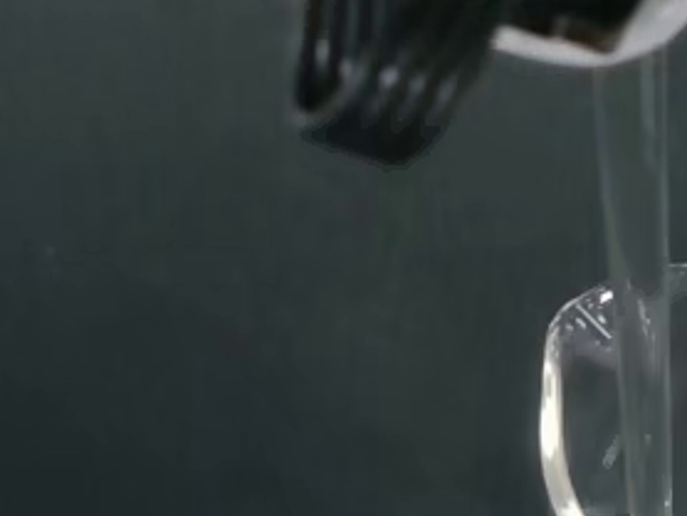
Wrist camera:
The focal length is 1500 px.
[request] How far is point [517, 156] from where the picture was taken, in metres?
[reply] 0.395
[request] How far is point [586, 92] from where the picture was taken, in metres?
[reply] 0.406
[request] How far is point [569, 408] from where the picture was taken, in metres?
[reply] 0.237
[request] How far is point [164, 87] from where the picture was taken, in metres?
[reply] 0.425
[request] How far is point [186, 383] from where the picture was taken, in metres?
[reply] 0.361
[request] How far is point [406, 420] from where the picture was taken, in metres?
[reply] 0.348
